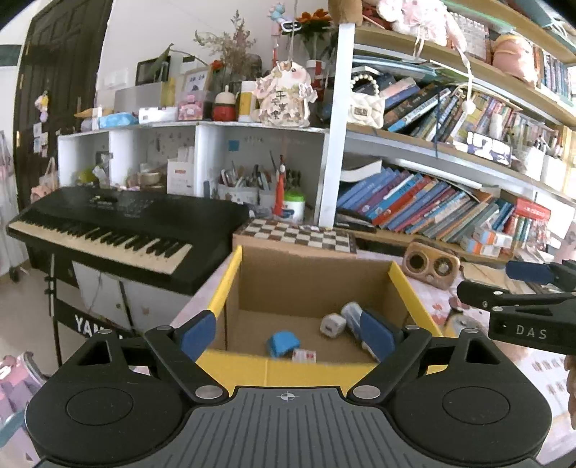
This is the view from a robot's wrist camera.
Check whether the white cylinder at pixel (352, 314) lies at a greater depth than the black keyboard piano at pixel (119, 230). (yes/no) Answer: No
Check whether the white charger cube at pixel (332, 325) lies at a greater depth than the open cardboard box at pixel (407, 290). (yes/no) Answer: Yes
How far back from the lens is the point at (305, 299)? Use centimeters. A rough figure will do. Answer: ~41 cm
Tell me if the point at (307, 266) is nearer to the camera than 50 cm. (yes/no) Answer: Yes
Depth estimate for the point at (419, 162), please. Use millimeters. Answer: ~752 mm
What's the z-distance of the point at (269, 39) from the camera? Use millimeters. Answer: ~711 mm
